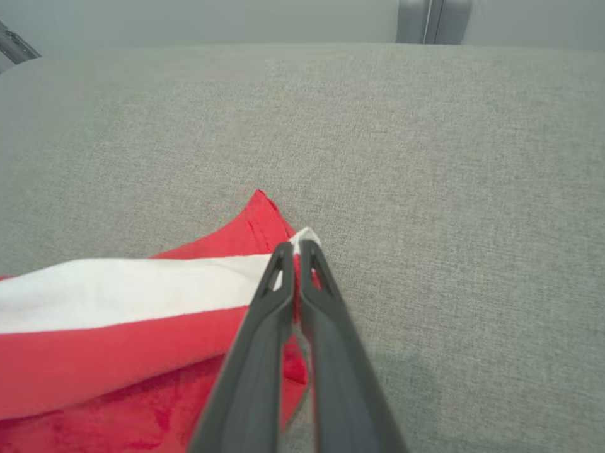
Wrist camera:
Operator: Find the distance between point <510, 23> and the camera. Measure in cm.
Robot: 47.3cm.
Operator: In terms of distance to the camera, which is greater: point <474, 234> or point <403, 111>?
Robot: Point <403, 111>.
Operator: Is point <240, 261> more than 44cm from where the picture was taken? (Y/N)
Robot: N.
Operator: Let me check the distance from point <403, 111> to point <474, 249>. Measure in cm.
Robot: 11.7cm.
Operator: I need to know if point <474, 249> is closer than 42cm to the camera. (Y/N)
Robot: Y.
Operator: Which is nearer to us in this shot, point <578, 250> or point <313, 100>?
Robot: Point <578, 250>.
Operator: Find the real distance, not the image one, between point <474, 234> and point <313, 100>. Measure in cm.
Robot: 16.1cm.
